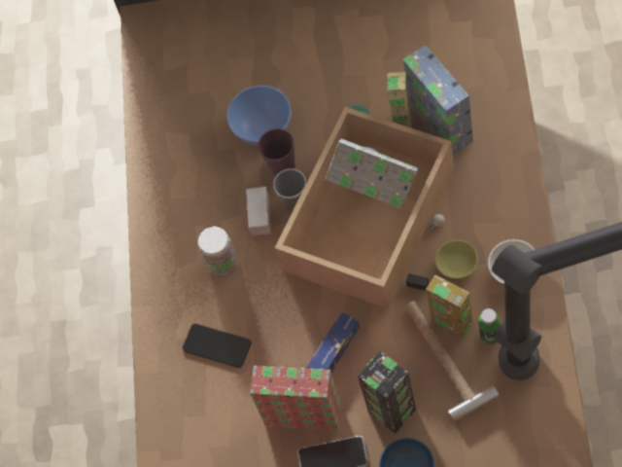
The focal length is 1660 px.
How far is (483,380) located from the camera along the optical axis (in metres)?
3.563

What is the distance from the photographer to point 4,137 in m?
4.986

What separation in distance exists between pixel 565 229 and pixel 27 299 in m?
1.531

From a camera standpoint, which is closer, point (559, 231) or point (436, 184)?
point (436, 184)

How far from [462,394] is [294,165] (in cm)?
68.8

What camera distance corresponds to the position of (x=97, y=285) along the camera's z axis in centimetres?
472.3

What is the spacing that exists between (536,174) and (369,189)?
1.313 feet

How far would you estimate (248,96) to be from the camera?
3.911 meters

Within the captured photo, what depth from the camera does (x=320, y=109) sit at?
391.8 cm

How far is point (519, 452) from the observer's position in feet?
11.424

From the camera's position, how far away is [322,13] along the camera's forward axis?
158.96 inches

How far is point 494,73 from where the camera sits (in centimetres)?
389.8

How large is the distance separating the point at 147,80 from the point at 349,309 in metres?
0.799

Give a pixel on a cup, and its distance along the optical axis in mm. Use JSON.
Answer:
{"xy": [290, 187], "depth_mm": 3804}

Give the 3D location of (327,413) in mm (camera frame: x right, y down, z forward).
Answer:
(34, 377, 3469)

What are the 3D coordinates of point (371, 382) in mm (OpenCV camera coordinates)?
(123, 302, 3362)

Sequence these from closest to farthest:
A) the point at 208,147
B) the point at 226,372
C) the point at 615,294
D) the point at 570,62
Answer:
the point at 226,372
the point at 208,147
the point at 615,294
the point at 570,62

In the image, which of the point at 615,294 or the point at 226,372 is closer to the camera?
the point at 226,372
